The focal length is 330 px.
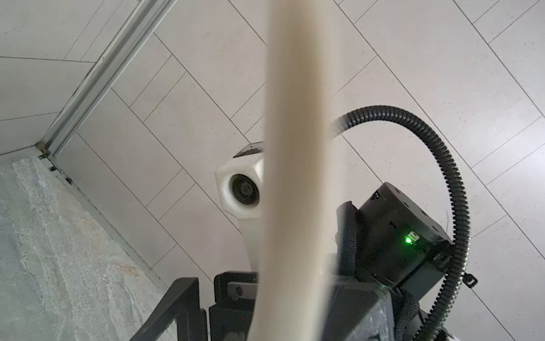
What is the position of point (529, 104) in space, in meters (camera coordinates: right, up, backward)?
(0.385, 0.094, -0.528)

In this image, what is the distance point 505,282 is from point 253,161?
2.036 feet

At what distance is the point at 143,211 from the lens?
0.661 m

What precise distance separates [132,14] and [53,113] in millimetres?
229

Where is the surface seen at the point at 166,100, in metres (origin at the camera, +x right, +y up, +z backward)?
(-0.201, 0.120, -0.588)

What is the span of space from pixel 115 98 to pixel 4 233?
27.6 cm

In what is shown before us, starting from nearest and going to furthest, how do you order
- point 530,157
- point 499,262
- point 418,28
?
1. point 418,28
2. point 530,157
3. point 499,262

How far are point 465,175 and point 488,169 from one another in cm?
3.4

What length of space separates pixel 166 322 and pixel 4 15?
0.370 m

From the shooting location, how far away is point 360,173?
1.920 ft

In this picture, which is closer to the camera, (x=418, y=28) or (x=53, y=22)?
(x=53, y=22)

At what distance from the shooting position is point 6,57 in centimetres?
38.2

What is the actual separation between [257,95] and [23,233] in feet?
1.384

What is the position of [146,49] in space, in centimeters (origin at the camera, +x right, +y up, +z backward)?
(-22.9, 20.2, -56.5)

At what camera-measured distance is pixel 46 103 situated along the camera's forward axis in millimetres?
531

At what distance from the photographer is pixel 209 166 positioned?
0.615 m

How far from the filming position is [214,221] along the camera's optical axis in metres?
0.647

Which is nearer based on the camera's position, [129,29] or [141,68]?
[129,29]

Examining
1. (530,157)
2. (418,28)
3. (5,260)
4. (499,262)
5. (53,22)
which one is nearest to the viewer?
(53,22)

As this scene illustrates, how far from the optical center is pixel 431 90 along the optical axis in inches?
21.15

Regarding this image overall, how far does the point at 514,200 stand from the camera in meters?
0.570

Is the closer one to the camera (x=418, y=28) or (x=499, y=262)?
(x=418, y=28)

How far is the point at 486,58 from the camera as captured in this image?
516mm
